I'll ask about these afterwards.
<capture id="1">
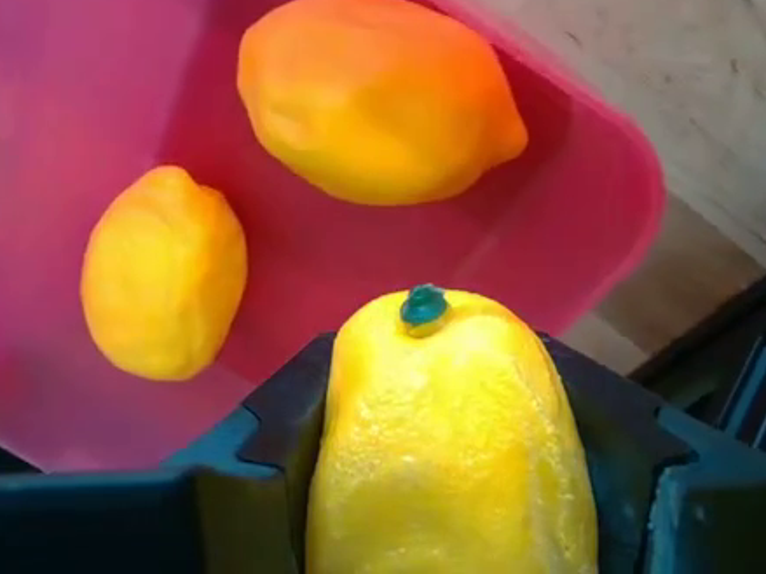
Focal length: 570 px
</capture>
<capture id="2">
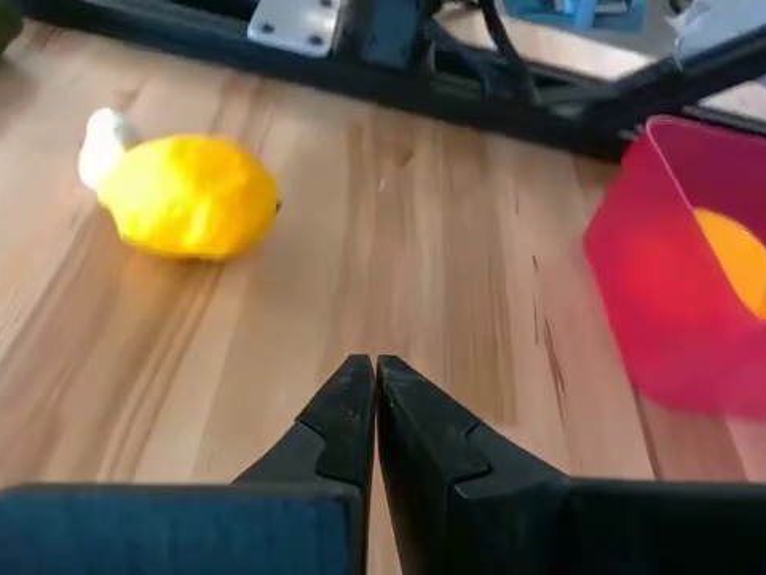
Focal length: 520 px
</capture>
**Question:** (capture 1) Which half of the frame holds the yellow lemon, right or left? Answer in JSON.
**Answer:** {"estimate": "left"}

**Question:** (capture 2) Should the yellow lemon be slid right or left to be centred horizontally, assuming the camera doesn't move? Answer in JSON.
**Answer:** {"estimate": "right"}

